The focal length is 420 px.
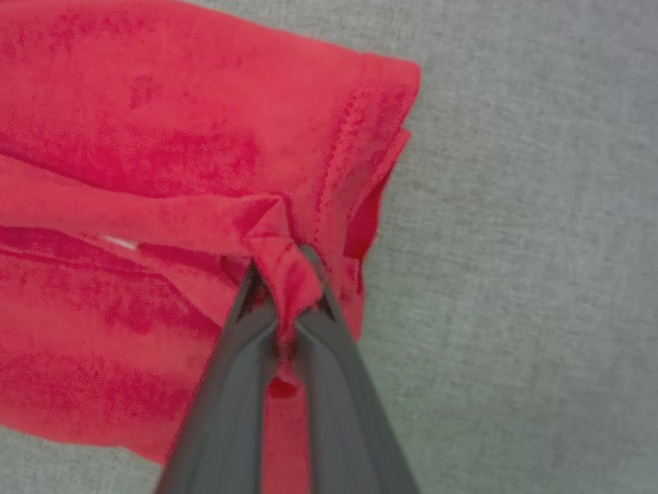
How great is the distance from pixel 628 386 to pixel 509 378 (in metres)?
0.04

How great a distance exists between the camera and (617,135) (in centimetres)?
14.6

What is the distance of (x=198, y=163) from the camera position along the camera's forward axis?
0.12 metres

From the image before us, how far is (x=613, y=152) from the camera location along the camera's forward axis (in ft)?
0.48

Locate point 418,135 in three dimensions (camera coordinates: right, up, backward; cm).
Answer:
(2.8, 3.6, -13.6)

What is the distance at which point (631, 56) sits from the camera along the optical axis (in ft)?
0.48

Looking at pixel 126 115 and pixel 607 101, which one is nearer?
pixel 126 115

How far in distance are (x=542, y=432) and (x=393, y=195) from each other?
9.1 centimetres

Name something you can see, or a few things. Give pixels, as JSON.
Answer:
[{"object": "red hem", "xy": [289, 265]}]

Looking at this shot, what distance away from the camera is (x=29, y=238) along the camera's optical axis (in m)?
0.12

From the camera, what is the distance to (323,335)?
7.8 centimetres

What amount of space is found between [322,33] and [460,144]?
0.186ft

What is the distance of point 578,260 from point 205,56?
133 mm

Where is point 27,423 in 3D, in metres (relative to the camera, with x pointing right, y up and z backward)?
(-0.097, -0.057, -0.122)

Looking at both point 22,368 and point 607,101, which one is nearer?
point 22,368

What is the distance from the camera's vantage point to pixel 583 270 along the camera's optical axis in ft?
0.47

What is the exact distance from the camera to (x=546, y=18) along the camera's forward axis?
0.14m
